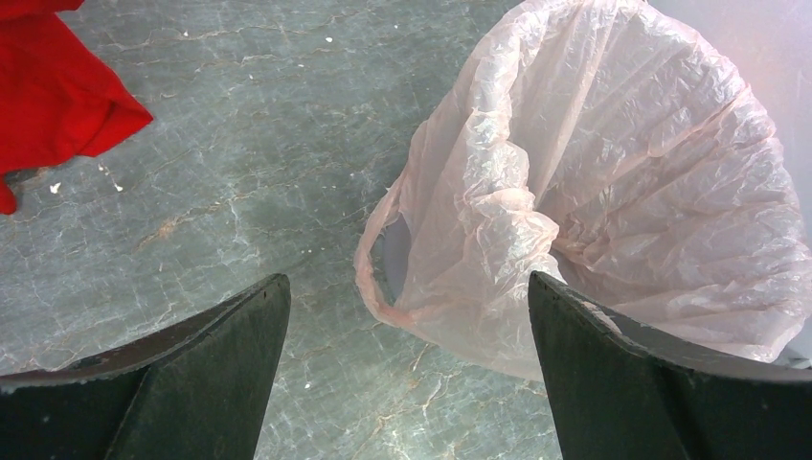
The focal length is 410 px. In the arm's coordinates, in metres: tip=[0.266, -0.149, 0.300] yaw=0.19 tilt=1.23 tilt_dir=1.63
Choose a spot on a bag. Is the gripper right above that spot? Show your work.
Bag: pixel (596, 150)
Where the gripper would land: (309, 339)
Offset right in the picture ≈ 0.220 m
Offset up in the picture ≈ 0.154 m
Picture right, in the arm's axes = (cos(yaw), sin(yaw)) = (cos(0.19), sin(0.19)) = (0.982, 0.189)
Picture up, in the arm's axes = (-sin(yaw), cos(yaw)) = (-0.189, 0.982)
Move = offset right · picture right + offset up · picture up = 0.220 · (0.982, 0.189) + 0.154 · (-0.189, 0.982) = (0.187, 0.193) m
New position = tip + move = (0.266, -0.149) + (0.187, 0.193) = (0.453, 0.044) m
Length of the move = √(0.187² + 0.193²) = 0.269 m
Lined up (within 0.02 m)? 0.269 ≥ 0.02, so no
